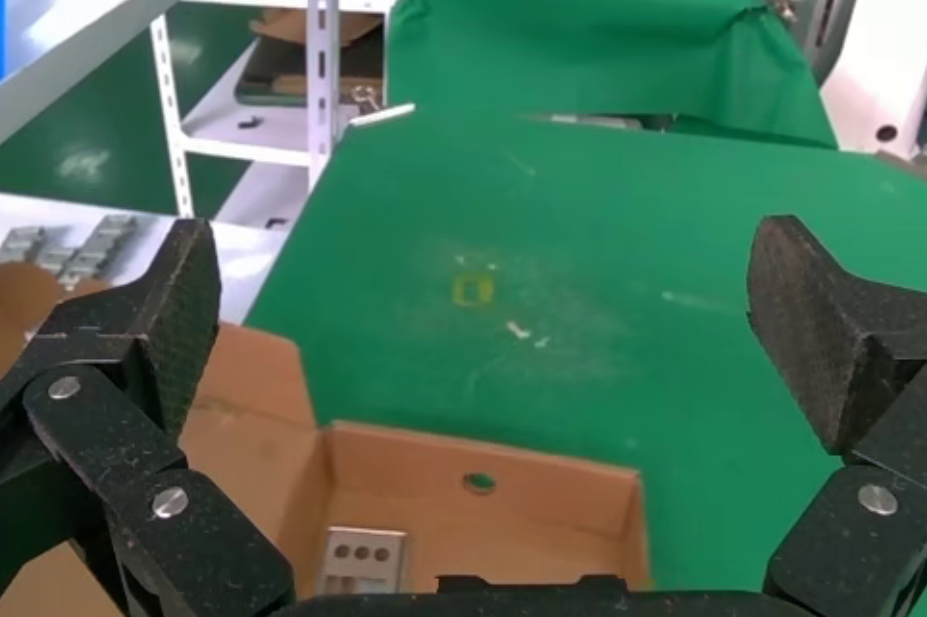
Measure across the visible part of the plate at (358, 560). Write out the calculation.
True size ≈ 4.5 cm
Edges: (323, 559), (407, 567)
Size in pixels = sqrt((407 - 323)^2 + (567 - 559)^2) = 84 px
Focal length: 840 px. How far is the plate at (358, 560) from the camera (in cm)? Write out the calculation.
Depth = focal length * true size / size in pixels = 840 * 4.5 / 84 = 45.0 cm
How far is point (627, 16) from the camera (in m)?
1.288
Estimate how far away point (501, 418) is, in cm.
54.1
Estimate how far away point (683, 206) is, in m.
0.746
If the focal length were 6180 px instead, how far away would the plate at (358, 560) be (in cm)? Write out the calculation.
Depth = focal length * true size / size in pixels = 6180 * 4.5 / 84 = 331.1 cm
